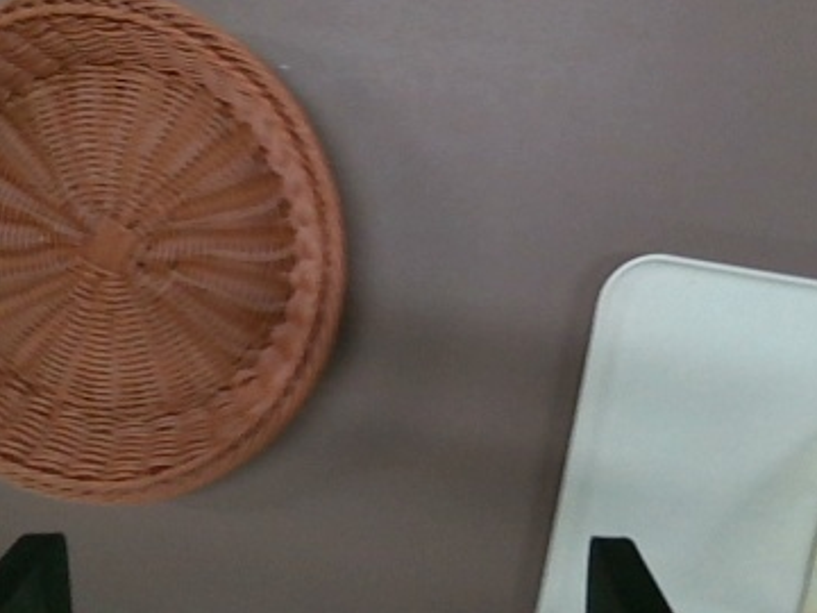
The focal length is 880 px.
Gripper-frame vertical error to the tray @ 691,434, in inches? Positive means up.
-4.4

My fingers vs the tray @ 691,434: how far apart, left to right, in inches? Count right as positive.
7.5

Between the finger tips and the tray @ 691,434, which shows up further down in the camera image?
the finger tips

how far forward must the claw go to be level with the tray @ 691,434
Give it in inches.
13.9

